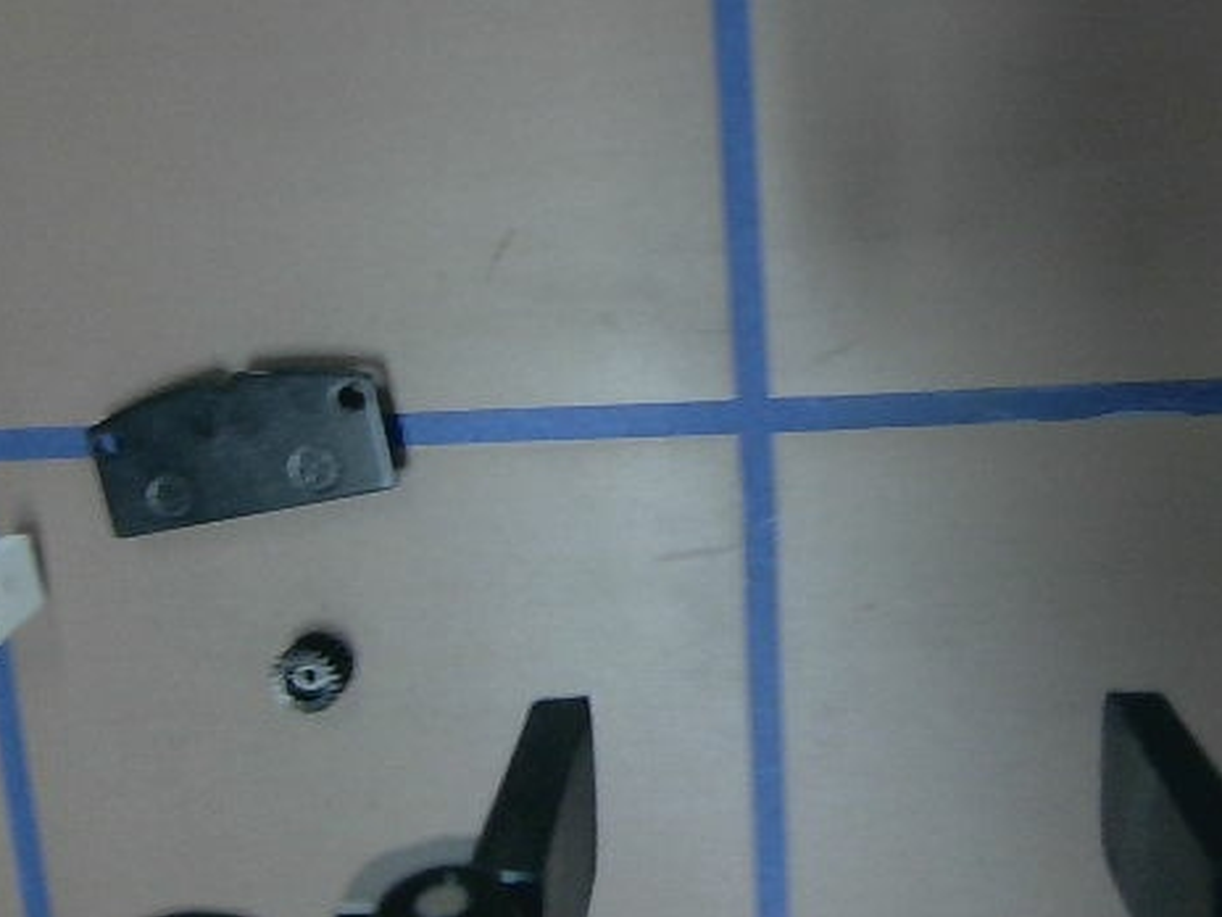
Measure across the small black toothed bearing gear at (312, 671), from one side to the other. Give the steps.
Actual span ≈ 2.0 cm
Opposite edges: (289, 648), (337, 697)
Span in the image = √((337 − 289)² + (697 − 648)²) = 69 px
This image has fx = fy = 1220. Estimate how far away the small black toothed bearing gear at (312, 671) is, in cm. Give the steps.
Distance from the camera = focal length × actual span ÷ span in the image = 1220 × 2.0 ÷ 69 = 35.4 cm
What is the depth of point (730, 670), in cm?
36.3
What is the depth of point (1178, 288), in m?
0.332
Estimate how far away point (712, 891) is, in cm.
37.7
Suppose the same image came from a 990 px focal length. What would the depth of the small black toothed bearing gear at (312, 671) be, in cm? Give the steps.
Distance from the camera = focal length × actual span ÷ span in the image = 990 × 2.0 ÷ 69 = 28.7 cm
